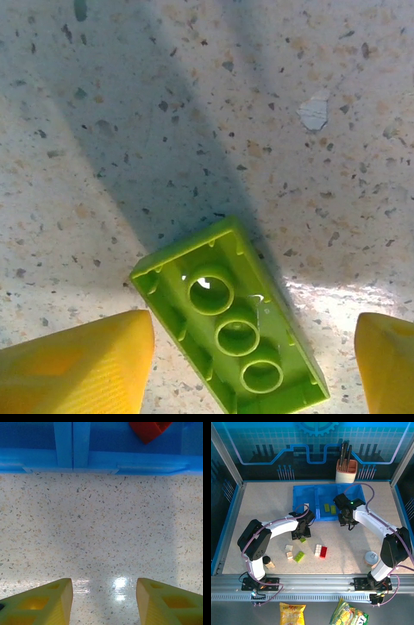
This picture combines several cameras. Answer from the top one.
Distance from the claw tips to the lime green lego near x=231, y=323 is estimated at 0.3 in.
